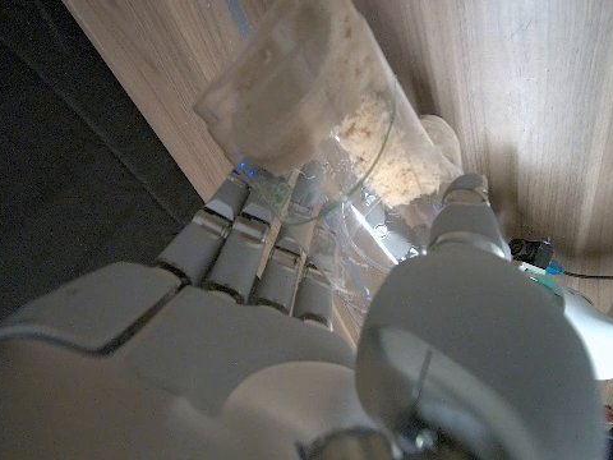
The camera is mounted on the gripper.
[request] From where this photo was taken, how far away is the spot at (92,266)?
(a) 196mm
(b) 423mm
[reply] b
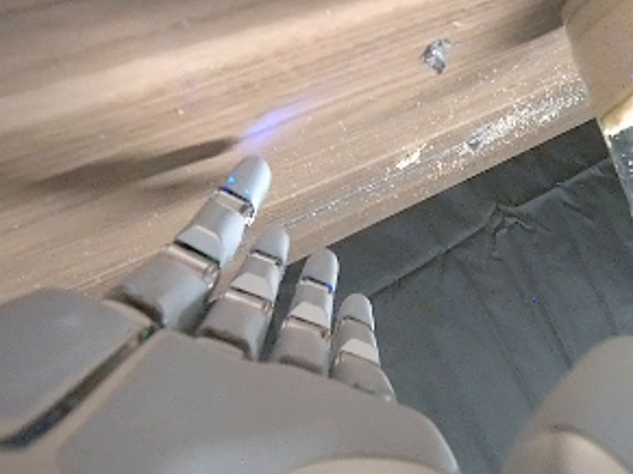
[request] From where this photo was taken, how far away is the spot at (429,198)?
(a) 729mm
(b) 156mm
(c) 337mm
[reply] a
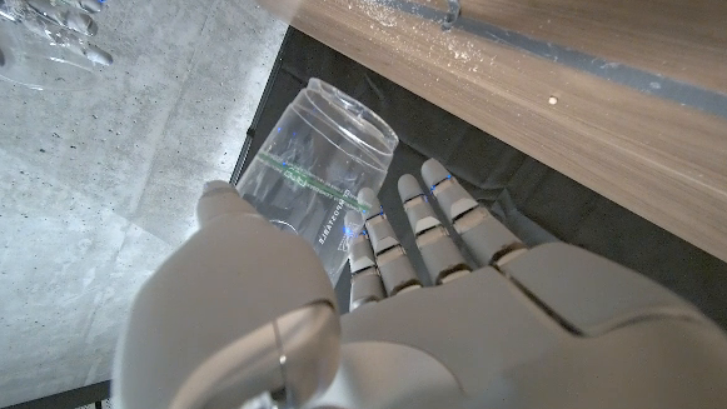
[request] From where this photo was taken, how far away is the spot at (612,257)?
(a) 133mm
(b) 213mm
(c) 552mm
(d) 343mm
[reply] d
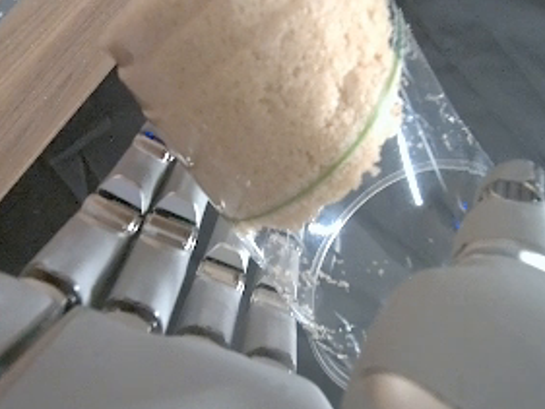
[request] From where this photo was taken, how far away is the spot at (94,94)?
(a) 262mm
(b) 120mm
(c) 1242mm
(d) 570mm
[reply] d
